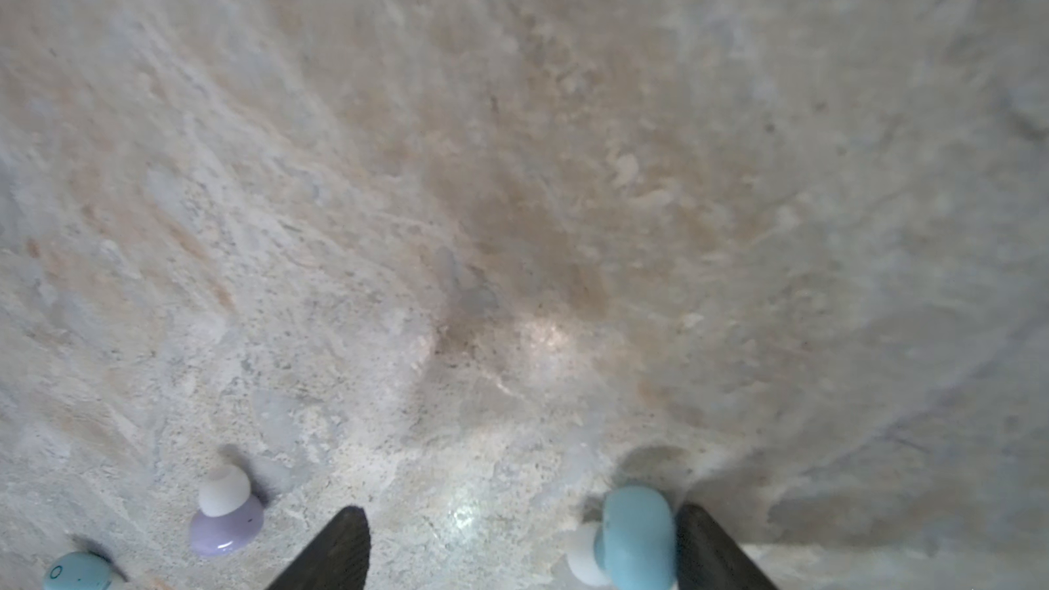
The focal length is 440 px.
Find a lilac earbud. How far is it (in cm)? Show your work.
Pixel: (226, 522)
Opposite edges: (204, 482), (238, 548)
Span in pixels = sqrt((238 - 204)^2 + (548 - 482)^2) = 74 px
Actual span: about 2.0 cm
Depth = focal length * actual span / span in pixels = 440 * 2.0 / 74 = 11.9 cm
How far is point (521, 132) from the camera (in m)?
0.07
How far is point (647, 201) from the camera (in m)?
0.07
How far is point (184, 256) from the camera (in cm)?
9.7
